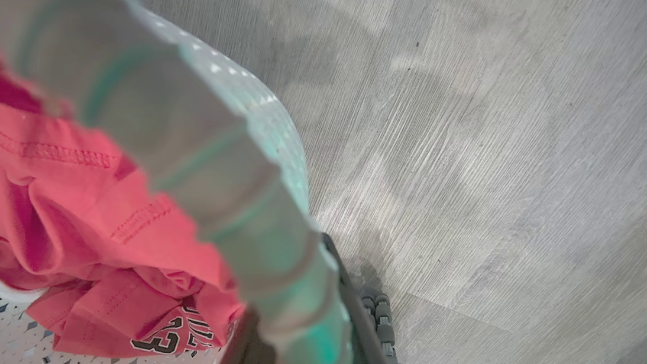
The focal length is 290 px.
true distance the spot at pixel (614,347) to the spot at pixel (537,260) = 0.21 metres.
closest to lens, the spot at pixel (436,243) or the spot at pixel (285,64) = The spot at pixel (285,64).
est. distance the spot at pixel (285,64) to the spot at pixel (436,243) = 0.31 metres.
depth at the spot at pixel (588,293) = 0.42 metres.
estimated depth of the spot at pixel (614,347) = 0.45 metres.
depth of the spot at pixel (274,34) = 0.34 metres.
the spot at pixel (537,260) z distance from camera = 0.42 metres.
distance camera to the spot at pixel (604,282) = 0.42 metres.
